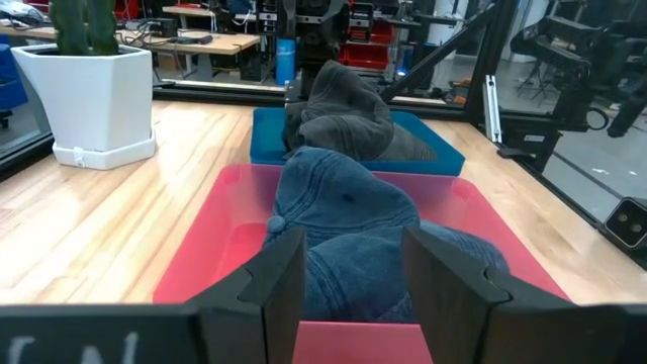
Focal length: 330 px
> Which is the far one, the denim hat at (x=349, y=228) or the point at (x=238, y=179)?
The point at (x=238, y=179) is further.
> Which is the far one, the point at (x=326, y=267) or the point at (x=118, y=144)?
The point at (x=118, y=144) is further.
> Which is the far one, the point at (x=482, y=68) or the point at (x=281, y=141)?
The point at (x=482, y=68) is further.
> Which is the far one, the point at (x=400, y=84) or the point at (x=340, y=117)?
The point at (x=400, y=84) is further.
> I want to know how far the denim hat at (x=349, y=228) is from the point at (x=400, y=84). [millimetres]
Close to 545 mm.
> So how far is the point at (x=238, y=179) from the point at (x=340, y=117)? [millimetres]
Roughly 140 mm.
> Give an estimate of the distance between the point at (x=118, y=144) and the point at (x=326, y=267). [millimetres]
About 373 mm, straight-line.
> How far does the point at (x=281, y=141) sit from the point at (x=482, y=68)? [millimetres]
That's roughly 478 mm.
